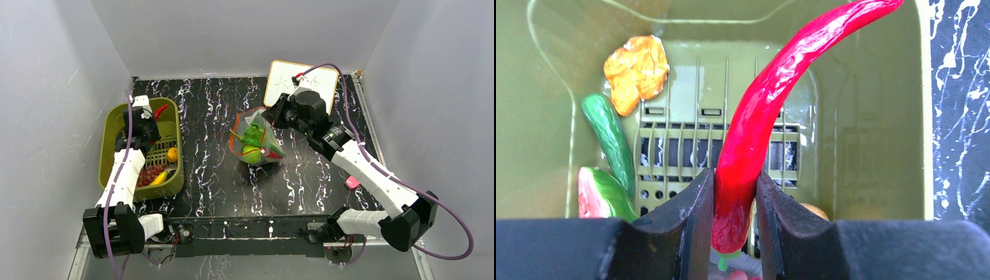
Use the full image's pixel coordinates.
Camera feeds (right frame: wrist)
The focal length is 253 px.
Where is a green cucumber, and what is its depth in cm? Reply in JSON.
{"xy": [609, 137], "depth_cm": 24.7}
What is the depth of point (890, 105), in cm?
15.1
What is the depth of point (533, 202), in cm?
20.1
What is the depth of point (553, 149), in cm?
21.8
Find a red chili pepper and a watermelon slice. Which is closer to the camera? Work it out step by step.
Red chili pepper: at (769, 110), depth ≈ 11.6 cm
Watermelon slice: at (598, 195), depth ≈ 22.4 cm
Compare the depths: 11.6 < 22.4
Closer: red chili pepper
